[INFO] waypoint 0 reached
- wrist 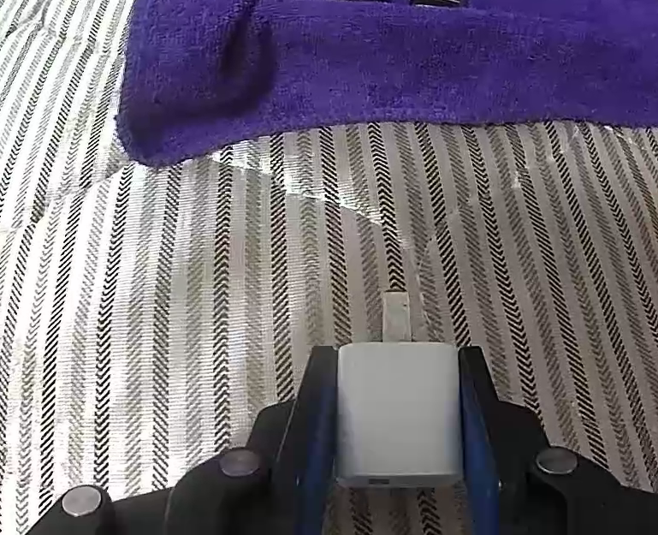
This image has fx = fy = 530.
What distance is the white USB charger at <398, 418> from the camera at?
around 100 mm
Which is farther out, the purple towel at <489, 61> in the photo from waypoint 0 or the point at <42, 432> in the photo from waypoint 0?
the purple towel at <489, 61> in the photo from waypoint 0
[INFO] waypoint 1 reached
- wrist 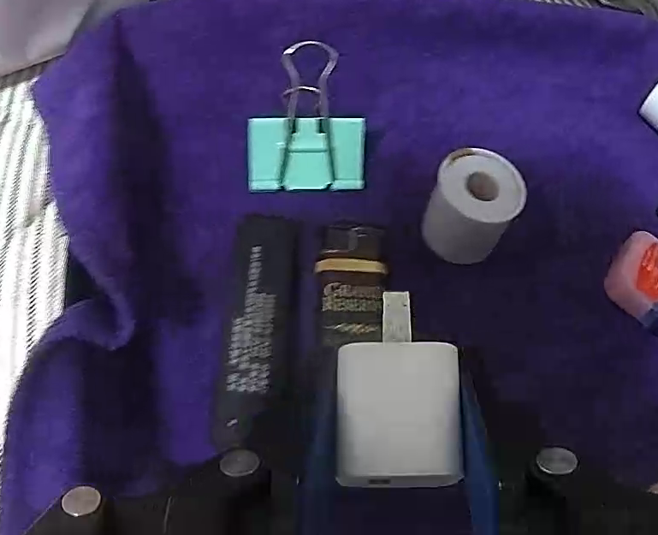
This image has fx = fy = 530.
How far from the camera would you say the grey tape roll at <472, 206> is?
around 160 mm
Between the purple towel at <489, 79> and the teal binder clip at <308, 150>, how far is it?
around 103 mm
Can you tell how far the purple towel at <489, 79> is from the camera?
around 226 mm
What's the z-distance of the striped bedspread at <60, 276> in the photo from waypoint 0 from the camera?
around 137 mm
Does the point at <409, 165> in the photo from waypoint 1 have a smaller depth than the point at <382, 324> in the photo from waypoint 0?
no
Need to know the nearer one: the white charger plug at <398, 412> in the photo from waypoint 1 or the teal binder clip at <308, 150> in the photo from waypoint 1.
the white charger plug
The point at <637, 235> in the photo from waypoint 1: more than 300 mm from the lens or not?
no
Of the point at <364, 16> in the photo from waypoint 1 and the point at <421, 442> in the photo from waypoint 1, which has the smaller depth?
the point at <421, 442> in the photo from waypoint 1
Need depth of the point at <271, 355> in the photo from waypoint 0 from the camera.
around 131 mm
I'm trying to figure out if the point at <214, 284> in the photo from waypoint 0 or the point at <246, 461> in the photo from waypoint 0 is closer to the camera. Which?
the point at <246, 461> in the photo from waypoint 0
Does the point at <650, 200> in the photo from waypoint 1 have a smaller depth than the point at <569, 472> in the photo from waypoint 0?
no
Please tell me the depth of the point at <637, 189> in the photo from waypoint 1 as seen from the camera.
around 207 mm
